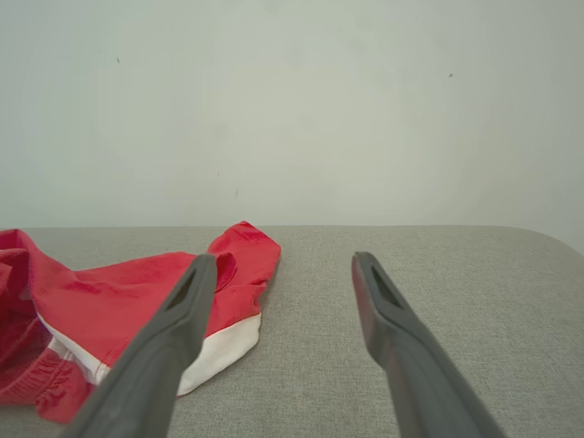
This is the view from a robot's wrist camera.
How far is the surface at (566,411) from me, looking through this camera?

21.4 cm

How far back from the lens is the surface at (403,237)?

45.3 cm

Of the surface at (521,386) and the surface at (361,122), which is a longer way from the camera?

the surface at (361,122)

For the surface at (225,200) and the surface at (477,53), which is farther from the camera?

the surface at (225,200)

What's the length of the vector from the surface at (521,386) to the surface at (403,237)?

24.1 cm

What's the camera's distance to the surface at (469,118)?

59.8 cm

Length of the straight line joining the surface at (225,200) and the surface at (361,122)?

29.7 cm

